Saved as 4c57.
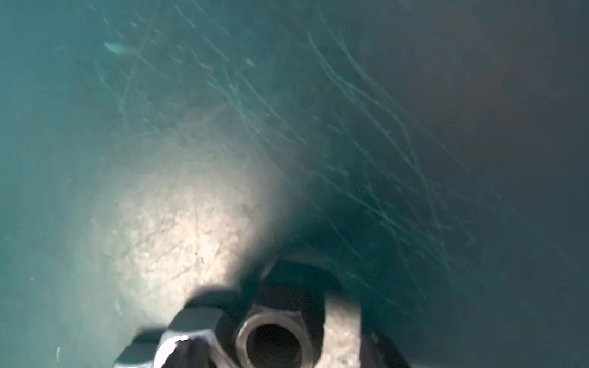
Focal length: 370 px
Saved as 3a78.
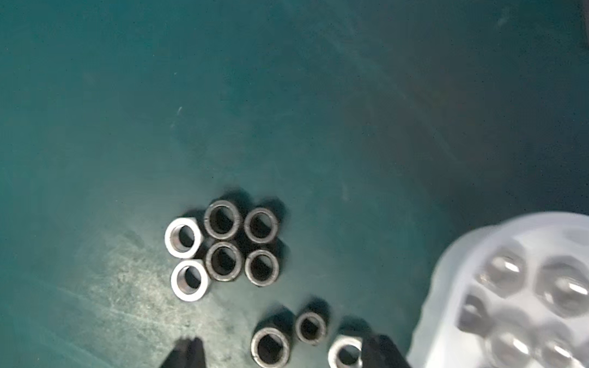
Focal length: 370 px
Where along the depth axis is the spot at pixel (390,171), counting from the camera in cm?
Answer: 23.7 cm
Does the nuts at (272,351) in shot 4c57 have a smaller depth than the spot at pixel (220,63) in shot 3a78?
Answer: Yes
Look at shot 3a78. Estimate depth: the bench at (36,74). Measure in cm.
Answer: 25.4 cm
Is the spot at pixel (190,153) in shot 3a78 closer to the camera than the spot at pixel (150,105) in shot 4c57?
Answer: No
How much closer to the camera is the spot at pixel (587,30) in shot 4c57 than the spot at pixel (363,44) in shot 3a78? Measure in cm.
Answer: 16.2 cm
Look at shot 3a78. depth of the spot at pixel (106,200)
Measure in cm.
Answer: 24.6 cm
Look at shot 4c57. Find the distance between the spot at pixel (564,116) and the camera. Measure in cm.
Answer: 8.5 cm
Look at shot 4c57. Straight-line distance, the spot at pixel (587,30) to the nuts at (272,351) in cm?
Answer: 10.0 cm
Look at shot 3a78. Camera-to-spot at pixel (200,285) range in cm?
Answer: 23.2 cm
